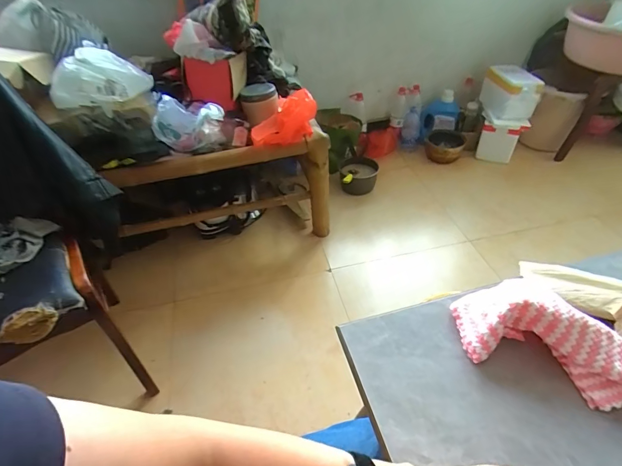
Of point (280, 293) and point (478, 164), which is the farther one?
point (478, 164)

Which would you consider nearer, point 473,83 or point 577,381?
point 577,381

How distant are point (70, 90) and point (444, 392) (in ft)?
3.69

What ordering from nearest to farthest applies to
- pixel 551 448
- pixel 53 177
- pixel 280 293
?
pixel 551 448
pixel 53 177
pixel 280 293

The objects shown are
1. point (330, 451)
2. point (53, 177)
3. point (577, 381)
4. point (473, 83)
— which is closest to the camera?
point (330, 451)

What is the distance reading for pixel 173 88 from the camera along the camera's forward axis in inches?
47.57

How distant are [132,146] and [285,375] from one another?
82.2 cm

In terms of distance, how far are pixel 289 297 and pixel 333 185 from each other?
2.140 ft

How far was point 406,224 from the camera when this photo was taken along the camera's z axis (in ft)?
5.20

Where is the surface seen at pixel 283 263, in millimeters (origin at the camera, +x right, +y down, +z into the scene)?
(-108, 117, 1426)

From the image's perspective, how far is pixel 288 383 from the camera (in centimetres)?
110.1

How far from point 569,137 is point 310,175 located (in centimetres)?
140.1

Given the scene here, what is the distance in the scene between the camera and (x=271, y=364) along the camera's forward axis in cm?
114.7

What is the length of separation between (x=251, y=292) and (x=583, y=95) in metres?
1.75

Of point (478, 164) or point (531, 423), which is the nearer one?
point (531, 423)

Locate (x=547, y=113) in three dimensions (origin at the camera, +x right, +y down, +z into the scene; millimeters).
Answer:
(1140, -579, 1769)

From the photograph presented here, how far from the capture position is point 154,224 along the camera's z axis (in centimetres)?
127.3

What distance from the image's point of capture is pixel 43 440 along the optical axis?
20.4 cm

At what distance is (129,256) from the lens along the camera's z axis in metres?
1.43

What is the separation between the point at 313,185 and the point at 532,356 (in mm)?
986

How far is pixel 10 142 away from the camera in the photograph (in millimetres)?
807

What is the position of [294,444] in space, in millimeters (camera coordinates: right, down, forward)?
(-16, 201, 348)

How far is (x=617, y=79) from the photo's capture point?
1.64 m
